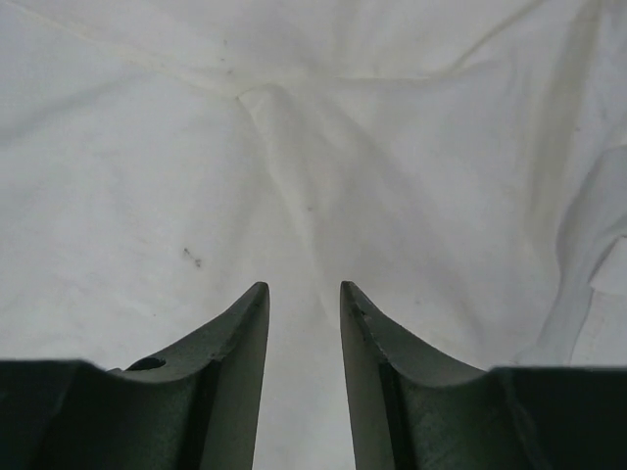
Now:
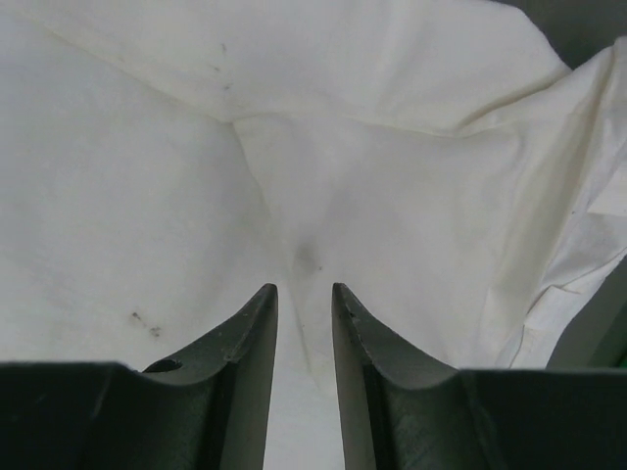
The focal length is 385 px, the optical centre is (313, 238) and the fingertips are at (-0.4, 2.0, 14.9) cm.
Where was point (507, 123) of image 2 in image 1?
[499, 50]
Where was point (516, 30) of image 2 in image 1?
out of view
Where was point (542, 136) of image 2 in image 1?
[538, 54]
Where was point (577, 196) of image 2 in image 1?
[580, 108]
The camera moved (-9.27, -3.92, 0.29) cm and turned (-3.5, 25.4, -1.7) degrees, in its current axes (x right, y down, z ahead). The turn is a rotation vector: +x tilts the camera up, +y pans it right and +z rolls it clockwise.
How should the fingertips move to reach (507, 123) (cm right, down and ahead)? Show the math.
Match in image 1: (499, 50)
Lens distortion: small
Without the rotation = (499, 50) rotated by (3.5, -25.4, 1.7) degrees = (323, 44)
Disparity in x = 323 - 507 = -184 px
Pixels from centre = 323 - 313 = 10 px
Depth = (focal length * move right - pixels from centre * move ahead) / disparity = (385 * (-9.27) - 10 * 0.29) / (-184) = (-3568.95 - 2.9) / (-184) = -3571.85 / (-184) = 19.4 cm
Right of the camera = (x - centre x) * depth / focal length = (507 - 313) * 19.4 / 385 = 9.8 cm
Down from the camera = (y - centre y) * depth / focal length = (123 - 238) * 19.4 / 385 = -5.8 cm
Offset = (right, down, depth) - fingertips = (9.8, -5.8, 19.4) - (-0.4, 2.0, 14.9) = (10.2, -7.8, 4.5) cm
Is that point where the fingertips would close? no
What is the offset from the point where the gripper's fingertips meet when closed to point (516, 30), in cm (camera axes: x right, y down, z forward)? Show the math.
Match in image 1: out of view, so can't triangulate
Depth by eye ≈ 19.6 cm
Right of the camera ≈ 10.5 cm
Down from the camera ≈ -10.7 cm
Offset = (right, down, depth) - fingertips = (10.5, -10.7, 19.6) - (-0.4, 2.0, 14.9) = (10.9, -12.7, 4.7) cm
Is that point where the fingertips would close? no
